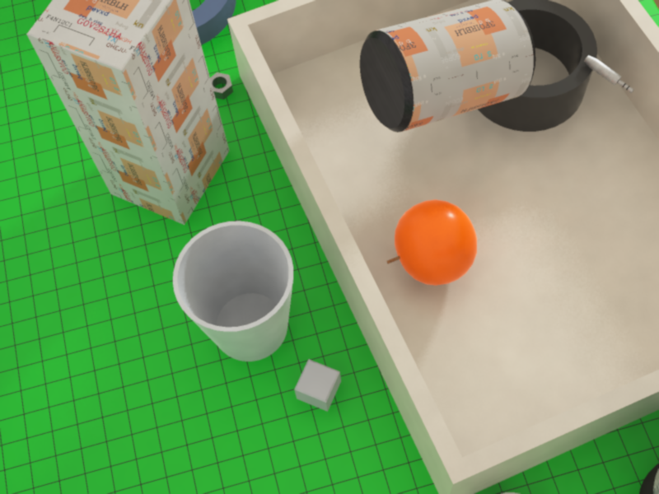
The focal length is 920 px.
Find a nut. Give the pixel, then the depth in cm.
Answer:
[222, 80], 79.3 cm

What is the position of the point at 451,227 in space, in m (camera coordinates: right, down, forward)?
(0.086, -0.014, 0.654)

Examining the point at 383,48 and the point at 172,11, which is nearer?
the point at 172,11

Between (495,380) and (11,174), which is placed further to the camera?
(11,174)

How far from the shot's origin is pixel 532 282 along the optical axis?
2.295 feet

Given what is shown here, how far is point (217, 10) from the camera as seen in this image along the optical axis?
803mm

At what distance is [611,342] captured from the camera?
67.6 centimetres

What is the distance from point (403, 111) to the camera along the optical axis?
25.22 inches

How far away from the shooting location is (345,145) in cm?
76.1

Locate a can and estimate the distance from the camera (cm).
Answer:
(446, 64), 63.5 cm

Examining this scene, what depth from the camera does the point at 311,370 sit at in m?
0.654

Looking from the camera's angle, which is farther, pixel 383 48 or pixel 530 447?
pixel 383 48

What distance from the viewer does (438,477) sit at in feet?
1.999

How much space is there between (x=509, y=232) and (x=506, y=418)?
0.488 ft

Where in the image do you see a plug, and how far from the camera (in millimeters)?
(606,72), 715 millimeters

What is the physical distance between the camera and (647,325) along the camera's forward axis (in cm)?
68.0

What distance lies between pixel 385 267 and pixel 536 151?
0.162m

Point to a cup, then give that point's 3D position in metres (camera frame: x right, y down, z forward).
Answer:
[236,287], at (-0.070, 0.031, 0.695)

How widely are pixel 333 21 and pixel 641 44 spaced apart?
0.811 feet

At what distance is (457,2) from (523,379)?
0.348m

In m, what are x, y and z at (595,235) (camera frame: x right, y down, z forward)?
(0.207, -0.009, 0.714)
